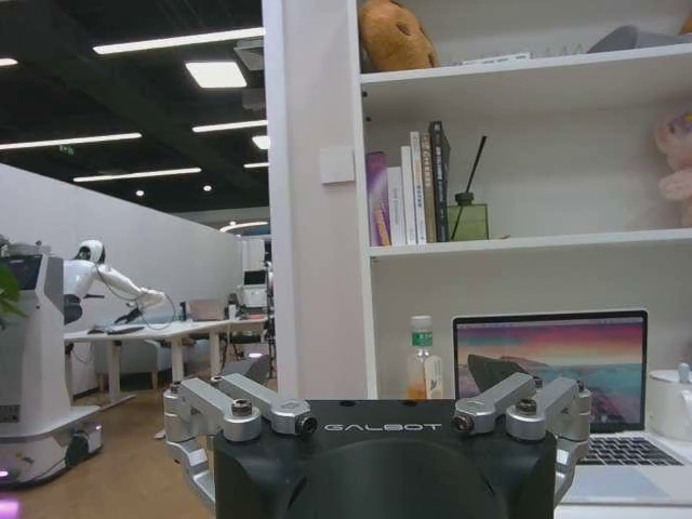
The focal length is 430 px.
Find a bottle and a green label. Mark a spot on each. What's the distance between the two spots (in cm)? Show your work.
Bottle: at (424, 367), depth ≈ 83.0 cm
Green label: at (422, 340), depth ≈ 82.9 cm
Offset across the image ≈ 5.3 cm
Depth offset = 83.0 - 82.9 = 0.1 cm
Straight-line distance = √(offset across the image² + depth offset²) = √(5.3² + 0.1²) = 5.3 cm
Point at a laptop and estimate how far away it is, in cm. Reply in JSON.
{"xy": [597, 348], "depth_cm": 67.1}
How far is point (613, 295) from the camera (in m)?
1.002
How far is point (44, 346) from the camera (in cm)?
243.1
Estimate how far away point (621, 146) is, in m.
1.011
